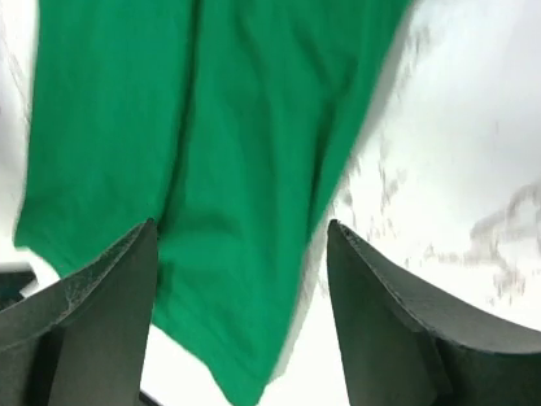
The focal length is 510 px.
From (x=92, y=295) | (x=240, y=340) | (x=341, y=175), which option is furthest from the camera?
(x=240, y=340)

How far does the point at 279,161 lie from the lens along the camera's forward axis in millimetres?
211

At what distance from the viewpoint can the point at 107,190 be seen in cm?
26.8

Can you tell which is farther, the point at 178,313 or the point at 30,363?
the point at 178,313

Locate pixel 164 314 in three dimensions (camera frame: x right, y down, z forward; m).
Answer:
(-0.058, 0.060, 0.278)

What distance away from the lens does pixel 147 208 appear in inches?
9.93

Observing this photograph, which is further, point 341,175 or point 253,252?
point 253,252

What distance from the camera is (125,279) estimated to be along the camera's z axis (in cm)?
10.9

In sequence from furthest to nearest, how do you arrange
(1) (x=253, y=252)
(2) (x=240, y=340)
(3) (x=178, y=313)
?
(3) (x=178, y=313), (2) (x=240, y=340), (1) (x=253, y=252)

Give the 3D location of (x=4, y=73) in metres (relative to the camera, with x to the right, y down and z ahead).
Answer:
(-0.167, -0.081, 0.305)

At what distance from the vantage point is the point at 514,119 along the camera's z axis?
171mm

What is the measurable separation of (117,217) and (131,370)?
161 mm

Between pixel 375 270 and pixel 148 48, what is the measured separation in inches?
6.54

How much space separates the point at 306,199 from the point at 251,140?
34 mm

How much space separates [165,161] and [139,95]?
0.035 metres

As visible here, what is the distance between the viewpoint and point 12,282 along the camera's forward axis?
261 mm

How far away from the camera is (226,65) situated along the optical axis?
21.0 cm

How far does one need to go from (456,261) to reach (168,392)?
7.90 inches

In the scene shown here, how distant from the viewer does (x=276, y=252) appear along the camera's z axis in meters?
0.224

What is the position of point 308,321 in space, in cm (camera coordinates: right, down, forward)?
(1.7, 5.5, 24.2)

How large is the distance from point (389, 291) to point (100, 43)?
20.8 centimetres

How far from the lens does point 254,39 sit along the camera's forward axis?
0.660ft

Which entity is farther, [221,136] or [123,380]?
[221,136]
